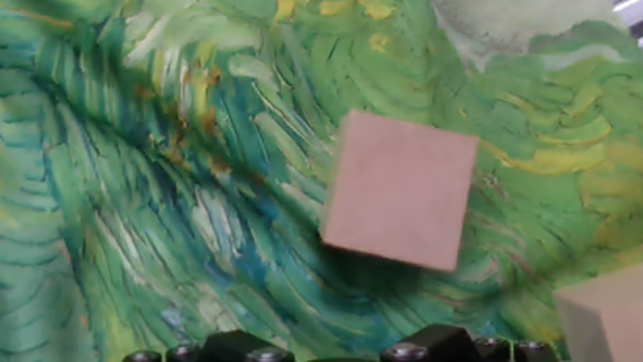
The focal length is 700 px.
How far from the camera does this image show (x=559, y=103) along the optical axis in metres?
0.364

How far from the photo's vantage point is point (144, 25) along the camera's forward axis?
0.349m

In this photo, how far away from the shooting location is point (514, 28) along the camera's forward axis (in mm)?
361

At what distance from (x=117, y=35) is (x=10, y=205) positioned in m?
0.095

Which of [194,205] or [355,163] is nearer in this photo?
[355,163]

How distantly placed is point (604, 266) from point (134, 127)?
24.5 cm

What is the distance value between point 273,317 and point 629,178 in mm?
193

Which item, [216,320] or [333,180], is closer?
[333,180]

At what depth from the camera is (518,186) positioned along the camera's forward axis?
361mm

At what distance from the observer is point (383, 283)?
0.349 metres

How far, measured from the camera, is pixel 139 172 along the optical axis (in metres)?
0.350

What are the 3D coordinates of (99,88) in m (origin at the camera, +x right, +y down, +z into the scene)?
(-0.103, -0.043, 0.329)

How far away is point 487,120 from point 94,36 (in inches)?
7.91

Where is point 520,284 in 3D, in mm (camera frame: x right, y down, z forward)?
(100, 52, 353)

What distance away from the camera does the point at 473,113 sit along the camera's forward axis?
36.1 centimetres

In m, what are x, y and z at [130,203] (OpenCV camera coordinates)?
(-0.093, 0.011, 0.351)

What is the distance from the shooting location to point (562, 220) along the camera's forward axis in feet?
1.142

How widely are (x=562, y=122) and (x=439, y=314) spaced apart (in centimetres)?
11.9

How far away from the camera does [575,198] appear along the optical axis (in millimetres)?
352

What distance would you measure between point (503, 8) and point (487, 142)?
0.232 ft
